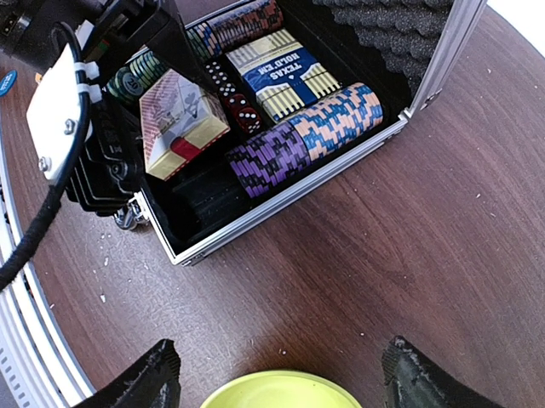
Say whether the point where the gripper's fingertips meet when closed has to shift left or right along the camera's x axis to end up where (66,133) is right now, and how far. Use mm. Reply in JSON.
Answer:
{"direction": "left", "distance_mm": 83}

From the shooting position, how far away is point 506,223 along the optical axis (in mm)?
211

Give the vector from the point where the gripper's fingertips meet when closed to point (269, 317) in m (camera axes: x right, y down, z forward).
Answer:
(-0.007, 0.031, 0.112)

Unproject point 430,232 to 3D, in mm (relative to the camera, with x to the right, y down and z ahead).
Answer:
(126, 25, 214)

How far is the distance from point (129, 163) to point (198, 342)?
0.516 ft

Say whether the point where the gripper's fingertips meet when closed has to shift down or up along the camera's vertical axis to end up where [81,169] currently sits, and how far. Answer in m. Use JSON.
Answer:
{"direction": "up", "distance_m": 0.067}

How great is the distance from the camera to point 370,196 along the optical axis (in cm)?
22.4

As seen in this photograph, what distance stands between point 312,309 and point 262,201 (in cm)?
8.8

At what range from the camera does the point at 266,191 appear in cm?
19.9

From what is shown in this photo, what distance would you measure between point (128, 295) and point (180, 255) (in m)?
0.077

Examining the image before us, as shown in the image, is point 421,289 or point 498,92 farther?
point 498,92

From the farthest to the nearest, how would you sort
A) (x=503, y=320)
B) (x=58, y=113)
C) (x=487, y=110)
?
(x=487, y=110) > (x=503, y=320) > (x=58, y=113)

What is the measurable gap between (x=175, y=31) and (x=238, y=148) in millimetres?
90

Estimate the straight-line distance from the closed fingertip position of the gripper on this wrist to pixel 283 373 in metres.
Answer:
0.074

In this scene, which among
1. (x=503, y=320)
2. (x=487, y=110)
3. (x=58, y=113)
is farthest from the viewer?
(x=487, y=110)

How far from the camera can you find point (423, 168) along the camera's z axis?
228 millimetres

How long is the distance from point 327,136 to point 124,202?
13.8cm

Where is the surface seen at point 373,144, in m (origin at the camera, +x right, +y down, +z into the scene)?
(0.071, -0.043, 0.201)

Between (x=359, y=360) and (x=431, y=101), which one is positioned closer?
(x=359, y=360)

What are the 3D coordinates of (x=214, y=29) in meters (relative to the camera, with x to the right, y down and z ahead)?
(-0.057, -0.157, 0.226)

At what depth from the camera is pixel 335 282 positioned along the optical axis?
208mm

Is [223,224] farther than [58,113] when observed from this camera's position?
Yes

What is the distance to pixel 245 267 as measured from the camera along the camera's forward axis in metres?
0.214

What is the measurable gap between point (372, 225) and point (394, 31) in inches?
5.83

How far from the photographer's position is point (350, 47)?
0.214 metres

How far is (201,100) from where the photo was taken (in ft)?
0.592

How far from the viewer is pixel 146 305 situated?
20.9cm
